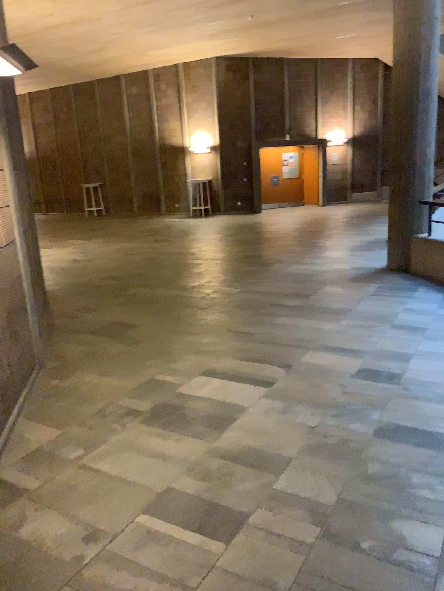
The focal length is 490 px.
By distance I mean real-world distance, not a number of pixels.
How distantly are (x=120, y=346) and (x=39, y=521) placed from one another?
2245mm

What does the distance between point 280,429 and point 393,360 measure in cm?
133

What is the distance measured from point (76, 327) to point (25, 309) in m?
1.37

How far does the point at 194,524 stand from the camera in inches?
83.7

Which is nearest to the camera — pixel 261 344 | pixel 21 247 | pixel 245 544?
pixel 245 544

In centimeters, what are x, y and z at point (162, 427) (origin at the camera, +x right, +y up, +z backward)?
(-36, -83, -296)

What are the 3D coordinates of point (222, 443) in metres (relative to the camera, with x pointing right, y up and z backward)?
(0.01, -0.86, -2.75)

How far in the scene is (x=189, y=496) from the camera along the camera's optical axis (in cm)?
231

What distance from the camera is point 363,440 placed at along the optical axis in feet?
8.80

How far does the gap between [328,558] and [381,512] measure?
1.20 feet

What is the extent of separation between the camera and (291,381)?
3496mm

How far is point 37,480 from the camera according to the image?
8.22ft

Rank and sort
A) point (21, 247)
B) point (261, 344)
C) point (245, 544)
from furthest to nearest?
point (261, 344) → point (21, 247) → point (245, 544)

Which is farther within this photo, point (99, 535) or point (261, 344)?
point (261, 344)

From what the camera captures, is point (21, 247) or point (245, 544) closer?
point (245, 544)

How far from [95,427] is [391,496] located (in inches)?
68.1

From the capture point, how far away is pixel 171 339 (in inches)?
177

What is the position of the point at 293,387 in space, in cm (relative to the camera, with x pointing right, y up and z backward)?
(50, -68, -338)

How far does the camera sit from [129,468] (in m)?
2.56

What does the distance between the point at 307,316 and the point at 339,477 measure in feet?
8.56

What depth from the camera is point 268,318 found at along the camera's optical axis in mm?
4902

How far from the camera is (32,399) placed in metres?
3.41
